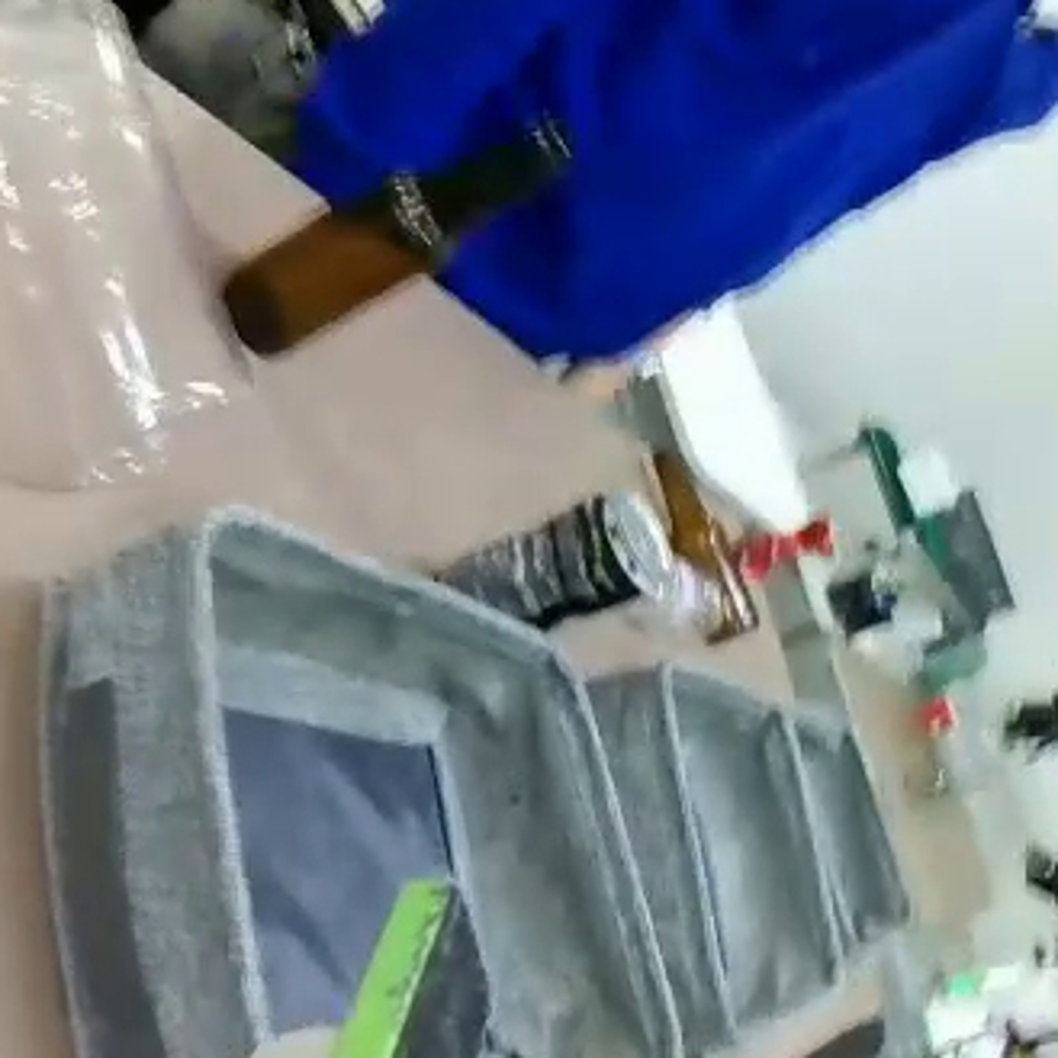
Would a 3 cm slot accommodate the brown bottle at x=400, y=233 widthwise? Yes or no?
No.
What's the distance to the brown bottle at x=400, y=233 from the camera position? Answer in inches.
20.8 in.
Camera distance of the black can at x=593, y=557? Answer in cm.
60.7 cm.
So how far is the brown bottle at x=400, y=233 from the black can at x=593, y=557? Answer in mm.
194 mm.
